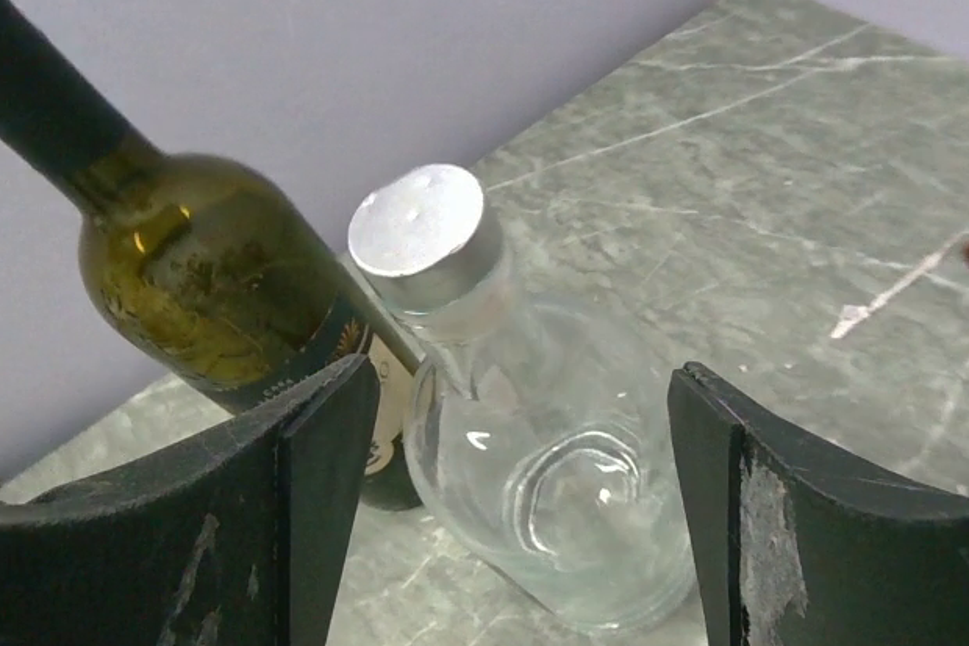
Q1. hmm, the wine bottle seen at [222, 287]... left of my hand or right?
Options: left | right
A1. left

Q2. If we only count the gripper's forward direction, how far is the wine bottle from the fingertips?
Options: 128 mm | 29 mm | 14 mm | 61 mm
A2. 61 mm

